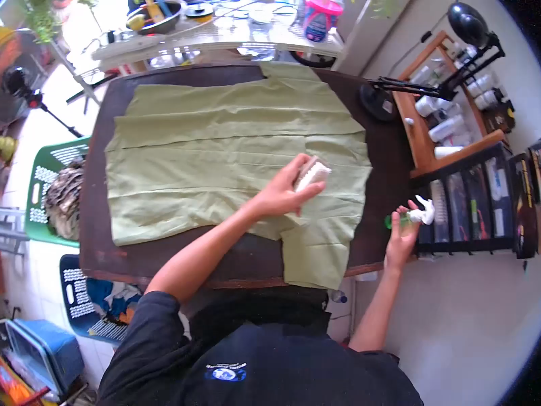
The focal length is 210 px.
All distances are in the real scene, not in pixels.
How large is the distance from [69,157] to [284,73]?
3.185ft

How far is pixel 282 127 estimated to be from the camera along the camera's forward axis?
0.49 meters

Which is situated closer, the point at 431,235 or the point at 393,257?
the point at 393,257

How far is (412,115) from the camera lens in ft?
1.58

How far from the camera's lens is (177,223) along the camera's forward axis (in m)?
0.40

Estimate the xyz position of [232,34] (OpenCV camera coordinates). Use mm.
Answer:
(-98, -499, 457)

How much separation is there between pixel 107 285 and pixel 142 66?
103.8 cm

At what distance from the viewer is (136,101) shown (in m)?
0.42

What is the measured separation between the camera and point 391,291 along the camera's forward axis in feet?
1.31

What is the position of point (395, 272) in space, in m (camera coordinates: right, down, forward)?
(0.291, 0.158, 0.399)

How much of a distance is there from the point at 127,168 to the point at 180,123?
0.17m

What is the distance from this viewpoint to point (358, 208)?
0.47 m

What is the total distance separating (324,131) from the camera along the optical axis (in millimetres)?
508

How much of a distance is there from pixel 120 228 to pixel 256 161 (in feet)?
1.15

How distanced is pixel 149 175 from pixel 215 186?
0.16m

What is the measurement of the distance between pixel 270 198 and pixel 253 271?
0.612 feet

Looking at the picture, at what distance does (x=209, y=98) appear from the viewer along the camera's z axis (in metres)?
0.46

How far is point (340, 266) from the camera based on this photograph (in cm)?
45.3

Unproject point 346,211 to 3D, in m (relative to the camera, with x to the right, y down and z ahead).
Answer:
(0.177, 0.021, 0.462)
